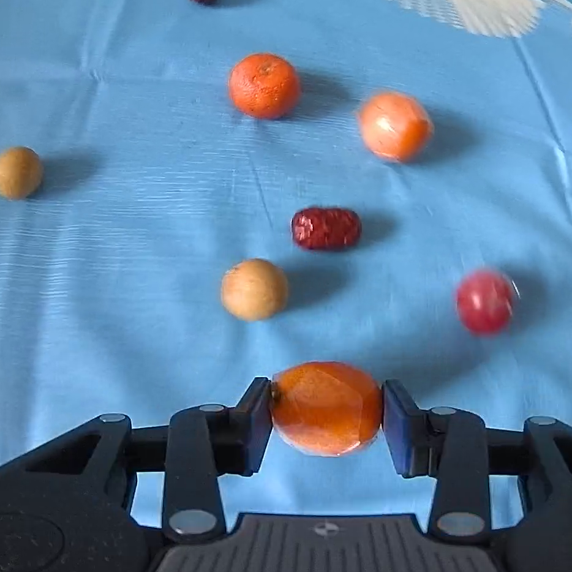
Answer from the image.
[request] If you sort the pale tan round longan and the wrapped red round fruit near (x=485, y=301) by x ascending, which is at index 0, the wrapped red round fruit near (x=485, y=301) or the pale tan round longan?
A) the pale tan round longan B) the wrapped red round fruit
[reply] A
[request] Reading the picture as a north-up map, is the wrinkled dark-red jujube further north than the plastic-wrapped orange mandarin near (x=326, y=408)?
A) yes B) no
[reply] A
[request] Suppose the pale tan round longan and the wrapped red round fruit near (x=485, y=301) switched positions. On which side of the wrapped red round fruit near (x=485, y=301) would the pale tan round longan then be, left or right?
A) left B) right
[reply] B
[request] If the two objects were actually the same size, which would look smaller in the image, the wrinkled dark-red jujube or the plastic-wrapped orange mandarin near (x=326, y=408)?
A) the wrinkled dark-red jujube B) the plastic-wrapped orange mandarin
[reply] A
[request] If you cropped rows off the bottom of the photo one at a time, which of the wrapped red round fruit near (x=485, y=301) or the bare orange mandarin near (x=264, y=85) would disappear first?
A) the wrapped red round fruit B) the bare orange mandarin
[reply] A
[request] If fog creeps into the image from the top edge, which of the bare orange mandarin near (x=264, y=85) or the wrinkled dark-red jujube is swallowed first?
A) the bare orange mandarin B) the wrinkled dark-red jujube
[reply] A
